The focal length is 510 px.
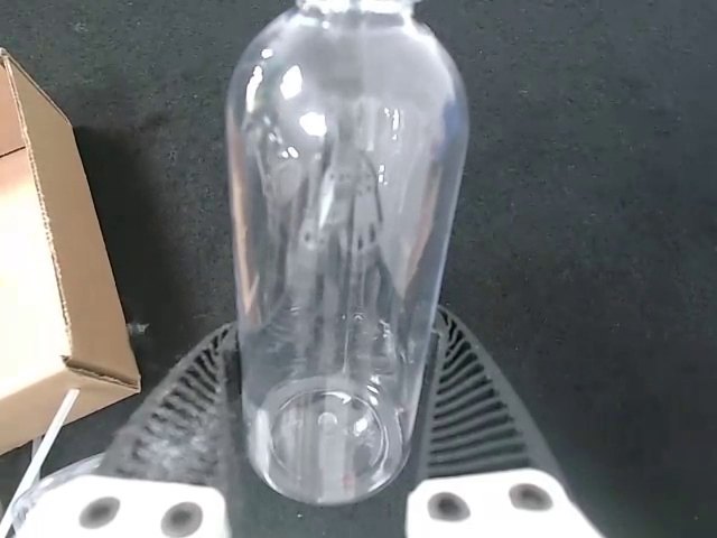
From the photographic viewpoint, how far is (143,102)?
0.923 ft

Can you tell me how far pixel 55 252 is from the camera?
7.52 inches

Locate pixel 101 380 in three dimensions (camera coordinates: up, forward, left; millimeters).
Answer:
(-43, 189, 93)

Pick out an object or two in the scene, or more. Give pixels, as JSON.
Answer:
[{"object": "clear bottle", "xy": [342, 235]}]

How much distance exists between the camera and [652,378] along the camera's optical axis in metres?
0.202

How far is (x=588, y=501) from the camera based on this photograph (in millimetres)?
188

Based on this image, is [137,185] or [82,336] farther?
[137,185]

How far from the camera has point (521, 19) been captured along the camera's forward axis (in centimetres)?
27.5

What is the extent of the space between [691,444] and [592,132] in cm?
14.2

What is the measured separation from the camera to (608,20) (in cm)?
26.7

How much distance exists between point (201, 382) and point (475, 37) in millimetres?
231

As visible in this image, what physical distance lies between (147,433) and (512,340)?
0.490ft

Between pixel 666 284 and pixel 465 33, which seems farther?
pixel 465 33

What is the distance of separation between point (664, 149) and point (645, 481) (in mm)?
147

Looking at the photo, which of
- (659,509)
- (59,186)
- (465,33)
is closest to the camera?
(659,509)

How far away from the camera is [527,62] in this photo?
0.869 ft

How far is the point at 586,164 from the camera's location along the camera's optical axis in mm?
239

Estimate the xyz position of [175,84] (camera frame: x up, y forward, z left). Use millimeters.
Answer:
(100, 284, 98)
